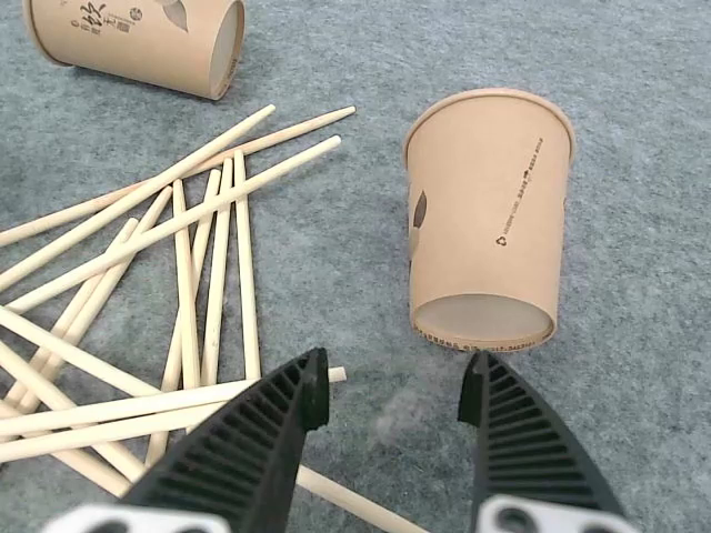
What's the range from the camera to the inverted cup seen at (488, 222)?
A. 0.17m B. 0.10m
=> A
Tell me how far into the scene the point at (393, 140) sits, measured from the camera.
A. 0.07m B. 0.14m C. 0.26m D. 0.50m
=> C
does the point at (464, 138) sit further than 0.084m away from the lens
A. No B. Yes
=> B
